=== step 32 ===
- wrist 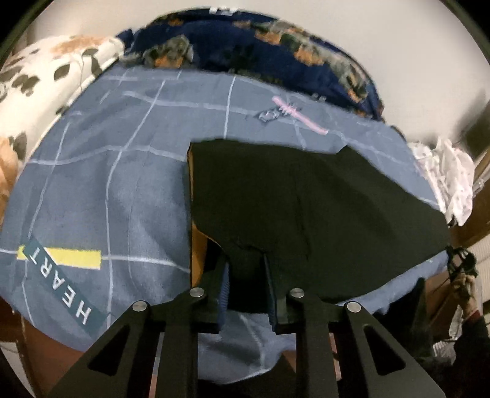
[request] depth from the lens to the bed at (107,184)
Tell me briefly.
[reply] Estimated at 15.9 cm.
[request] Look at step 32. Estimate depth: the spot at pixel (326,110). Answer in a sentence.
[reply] It's 39.9 cm away.
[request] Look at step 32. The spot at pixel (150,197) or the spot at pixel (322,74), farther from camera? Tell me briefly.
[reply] Probably the spot at pixel (322,74).
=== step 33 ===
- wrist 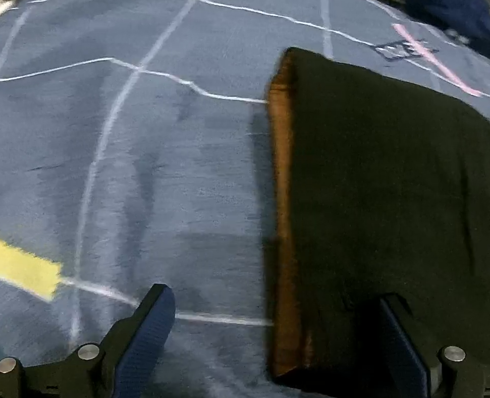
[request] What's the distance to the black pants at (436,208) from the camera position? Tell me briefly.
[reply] Looks like 12.3 cm.
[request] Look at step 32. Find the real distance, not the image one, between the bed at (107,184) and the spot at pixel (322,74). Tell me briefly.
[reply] Approximately 49.2 cm.
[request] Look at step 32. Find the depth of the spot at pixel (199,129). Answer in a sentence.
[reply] The depth is 23.9 cm.
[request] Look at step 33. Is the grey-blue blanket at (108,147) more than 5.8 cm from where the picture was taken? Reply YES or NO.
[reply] YES
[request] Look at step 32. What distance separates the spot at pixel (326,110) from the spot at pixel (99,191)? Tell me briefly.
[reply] Around 48.9 cm, point to point.
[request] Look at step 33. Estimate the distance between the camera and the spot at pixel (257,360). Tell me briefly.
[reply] About 11.2 cm.
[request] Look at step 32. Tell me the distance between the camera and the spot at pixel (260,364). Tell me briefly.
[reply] Looks like 12.3 cm.
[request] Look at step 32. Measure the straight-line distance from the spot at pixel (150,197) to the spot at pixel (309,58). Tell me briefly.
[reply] Roughly 45.6 cm.
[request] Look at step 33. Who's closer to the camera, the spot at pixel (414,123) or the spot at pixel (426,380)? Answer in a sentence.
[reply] That's the spot at pixel (426,380).
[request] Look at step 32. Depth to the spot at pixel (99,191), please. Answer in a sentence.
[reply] It's about 15.4 cm away.
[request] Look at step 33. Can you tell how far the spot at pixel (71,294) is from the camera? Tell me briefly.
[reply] Roughly 10.9 cm.
